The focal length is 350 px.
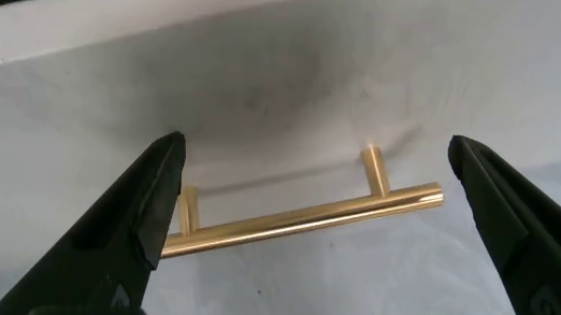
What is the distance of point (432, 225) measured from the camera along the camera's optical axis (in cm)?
59.1

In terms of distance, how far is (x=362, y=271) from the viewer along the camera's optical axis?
0.585 metres

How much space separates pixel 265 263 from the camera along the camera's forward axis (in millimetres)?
615

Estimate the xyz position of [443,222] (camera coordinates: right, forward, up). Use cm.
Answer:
(28.0, 59.0, -11.1)

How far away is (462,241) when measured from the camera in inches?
22.65

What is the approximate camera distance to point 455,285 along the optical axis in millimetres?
557

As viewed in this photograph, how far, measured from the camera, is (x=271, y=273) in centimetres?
60.9

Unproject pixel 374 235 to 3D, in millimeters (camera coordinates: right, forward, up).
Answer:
(163, 601, -136)

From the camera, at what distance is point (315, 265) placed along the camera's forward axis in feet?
1.973

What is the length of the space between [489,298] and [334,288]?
0.812ft

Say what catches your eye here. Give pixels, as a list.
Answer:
- handle [306, 216]

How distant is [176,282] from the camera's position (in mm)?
633
